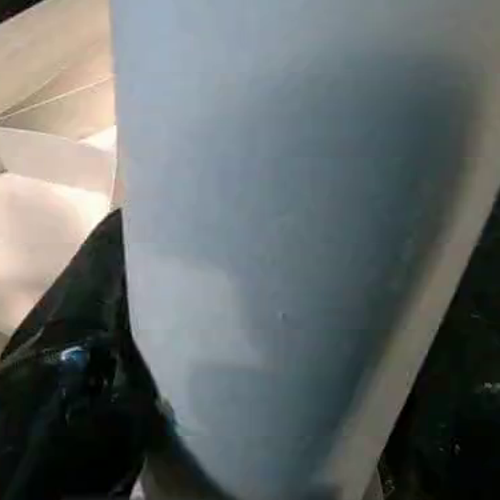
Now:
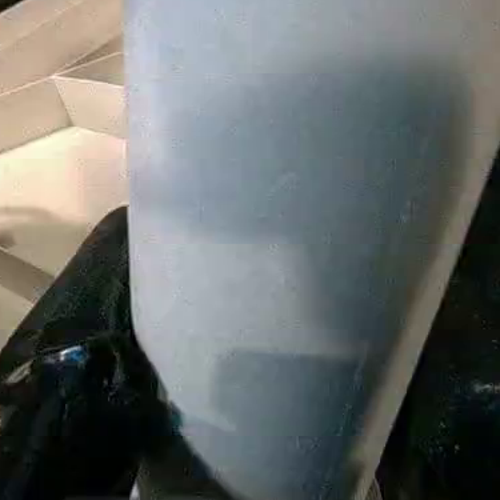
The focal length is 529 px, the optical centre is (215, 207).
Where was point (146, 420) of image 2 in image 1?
on the gripper
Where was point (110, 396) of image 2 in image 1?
on the gripper
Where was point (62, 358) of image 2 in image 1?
on the gripper
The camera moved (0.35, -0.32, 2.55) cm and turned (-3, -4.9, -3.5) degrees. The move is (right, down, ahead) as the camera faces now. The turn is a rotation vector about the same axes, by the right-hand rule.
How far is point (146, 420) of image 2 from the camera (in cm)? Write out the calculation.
Match in image 1: it moves with the camera, so can't triangulate
Depth by eye ≈ 7.5 cm
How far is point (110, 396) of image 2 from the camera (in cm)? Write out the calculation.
Match in image 1: it moves with the camera, so can't triangulate
Depth by eye ≈ 7.0 cm
